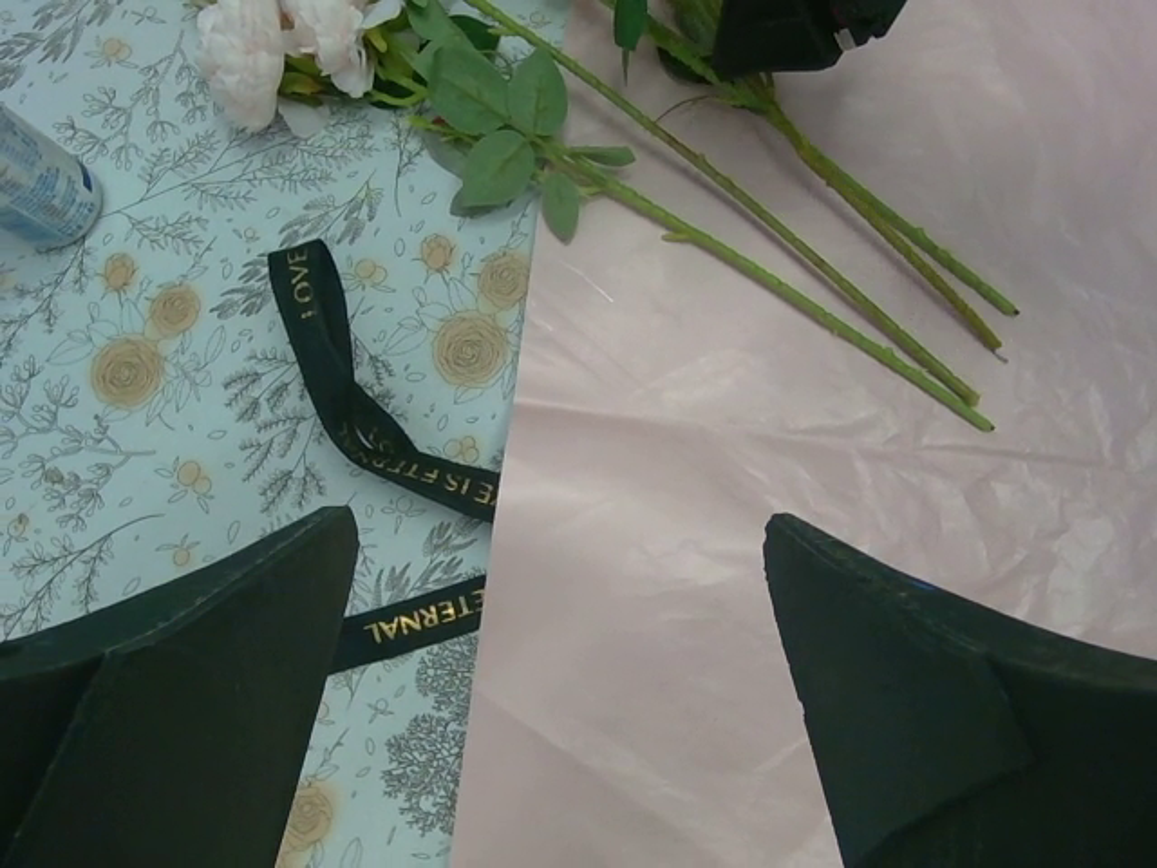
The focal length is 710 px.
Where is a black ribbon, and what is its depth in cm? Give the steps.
Location: (367, 434)
Endpoints: (267, 261), (455, 511)
Size in pixels = √((455 - 267)² + (511 - 261)²) = 313 px
Actual size ≈ 15.0 cm
Distance = focal length · actual size / size in pixels = 710 · 15.0 / 313 = 34.0 cm
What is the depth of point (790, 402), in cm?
35.2
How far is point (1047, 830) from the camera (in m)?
0.07
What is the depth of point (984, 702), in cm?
7.2
